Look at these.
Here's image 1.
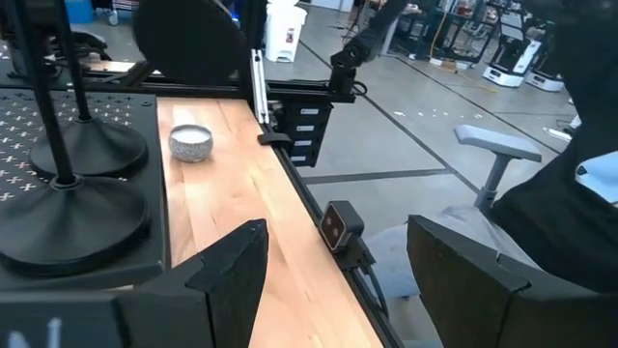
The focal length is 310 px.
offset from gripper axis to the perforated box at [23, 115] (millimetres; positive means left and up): 237, 18
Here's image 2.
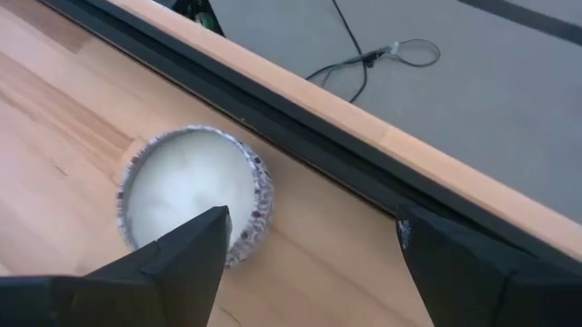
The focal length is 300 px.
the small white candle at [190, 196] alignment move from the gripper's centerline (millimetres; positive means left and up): 51, 0
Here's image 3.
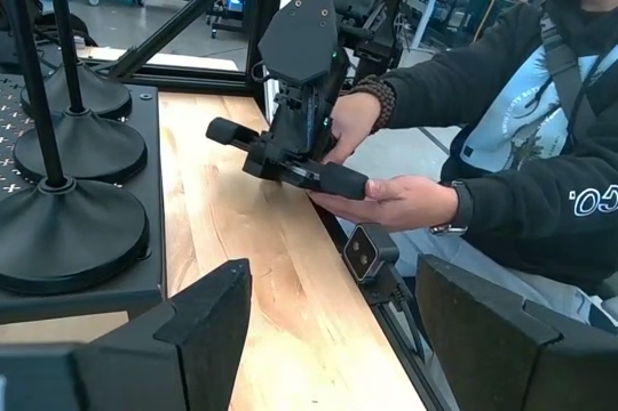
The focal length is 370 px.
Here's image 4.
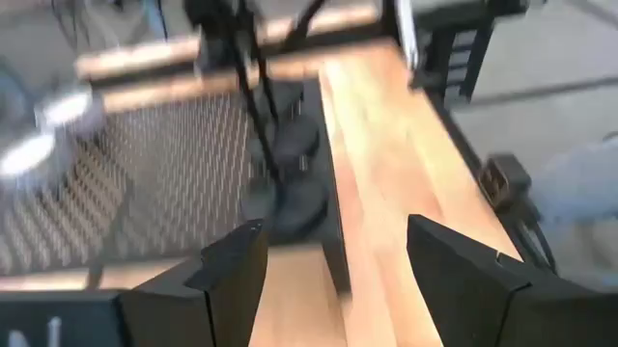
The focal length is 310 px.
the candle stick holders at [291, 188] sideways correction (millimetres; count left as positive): 25
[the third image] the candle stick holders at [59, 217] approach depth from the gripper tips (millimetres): 43
